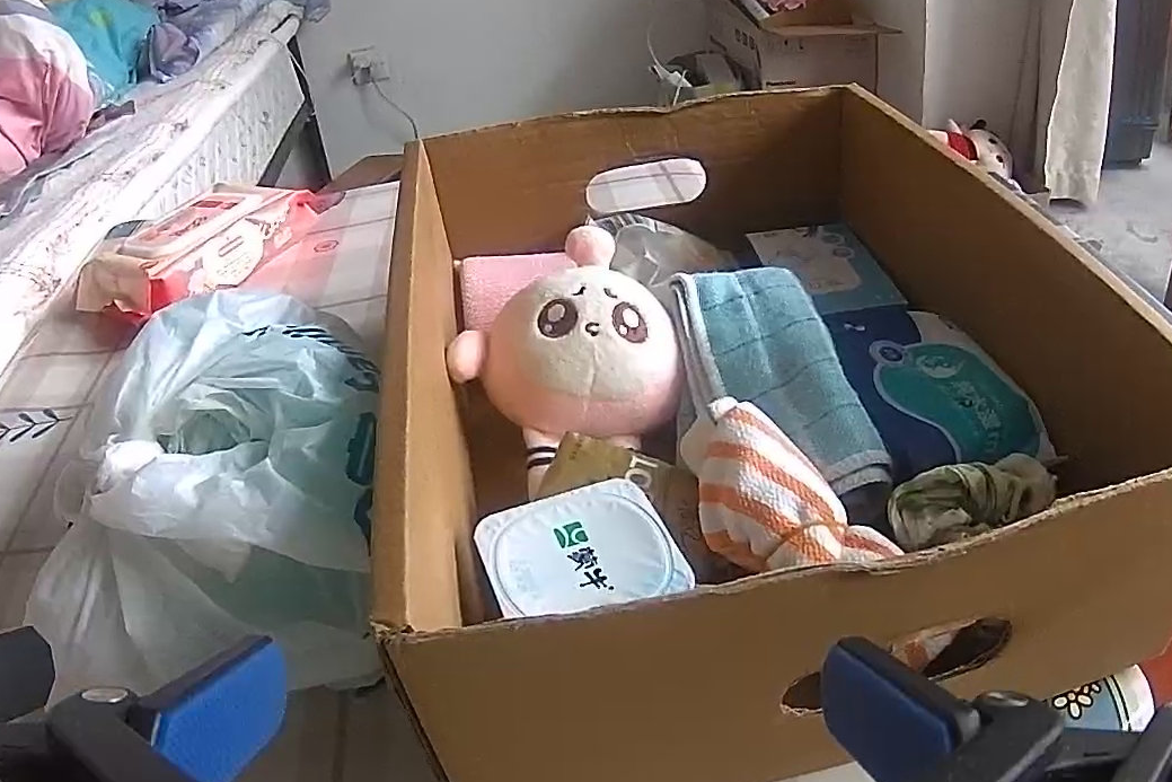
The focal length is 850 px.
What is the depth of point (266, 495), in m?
0.279
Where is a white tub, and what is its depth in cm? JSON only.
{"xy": [586, 556], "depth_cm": 29.0}
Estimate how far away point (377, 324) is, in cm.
55.3
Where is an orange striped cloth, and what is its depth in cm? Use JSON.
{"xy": [777, 483], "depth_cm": 30.0}
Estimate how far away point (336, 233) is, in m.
0.694
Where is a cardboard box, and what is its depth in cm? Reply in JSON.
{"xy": [653, 720], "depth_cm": 23.5}
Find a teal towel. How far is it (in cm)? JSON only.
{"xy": [777, 359], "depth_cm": 37.3}
